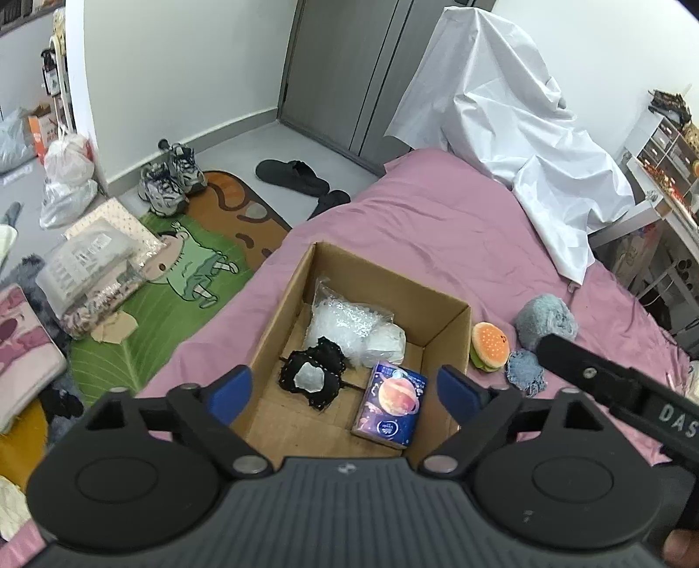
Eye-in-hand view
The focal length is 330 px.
### In this picture, how far from the camera is the spot at pixel (x=304, y=204)?
1.093 meters

### Find the distance between the spot at pixel (x=375, y=254) and the camera.
0.401 meters

### Does the spot at pixel (x=344, y=136) or the spot at pixel (x=425, y=548) sit farther from the camera?
the spot at pixel (x=344, y=136)

